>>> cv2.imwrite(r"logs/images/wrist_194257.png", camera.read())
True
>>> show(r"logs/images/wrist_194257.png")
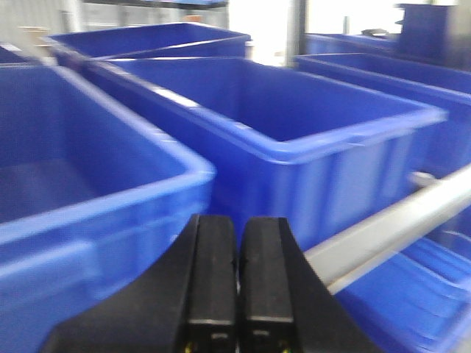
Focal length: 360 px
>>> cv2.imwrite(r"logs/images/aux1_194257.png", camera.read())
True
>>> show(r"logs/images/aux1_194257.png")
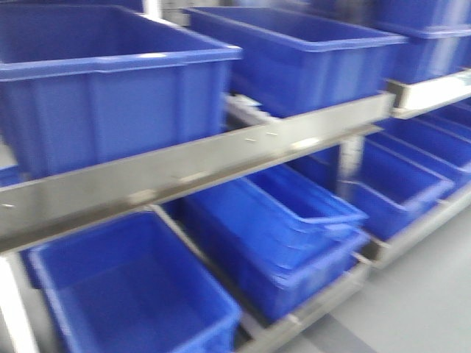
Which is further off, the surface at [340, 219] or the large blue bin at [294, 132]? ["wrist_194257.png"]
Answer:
The large blue bin at [294, 132]
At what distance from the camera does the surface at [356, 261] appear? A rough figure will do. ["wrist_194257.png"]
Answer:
54 centimetres
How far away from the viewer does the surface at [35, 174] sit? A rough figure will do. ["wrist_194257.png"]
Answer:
63 centimetres
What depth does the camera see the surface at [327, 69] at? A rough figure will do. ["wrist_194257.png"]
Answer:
93 centimetres
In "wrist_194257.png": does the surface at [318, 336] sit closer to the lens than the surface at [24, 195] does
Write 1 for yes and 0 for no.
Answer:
1
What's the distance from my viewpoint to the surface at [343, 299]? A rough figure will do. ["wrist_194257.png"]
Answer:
92 centimetres
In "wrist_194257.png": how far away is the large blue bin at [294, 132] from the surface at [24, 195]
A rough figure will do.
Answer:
51 centimetres
